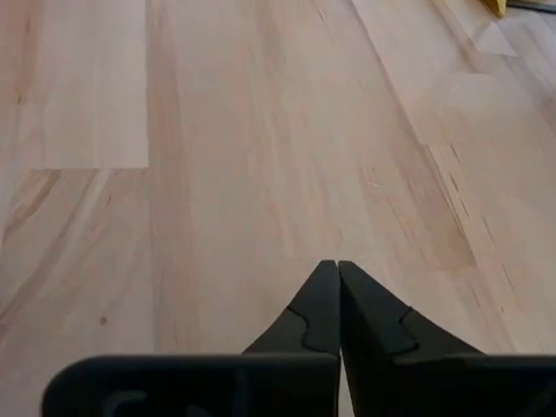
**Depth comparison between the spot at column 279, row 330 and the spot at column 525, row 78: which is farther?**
the spot at column 525, row 78

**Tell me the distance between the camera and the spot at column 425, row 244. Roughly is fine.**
roughly 6 inches

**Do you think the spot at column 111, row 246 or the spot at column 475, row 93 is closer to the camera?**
the spot at column 111, row 246

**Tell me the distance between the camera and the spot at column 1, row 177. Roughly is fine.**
roughly 6 inches

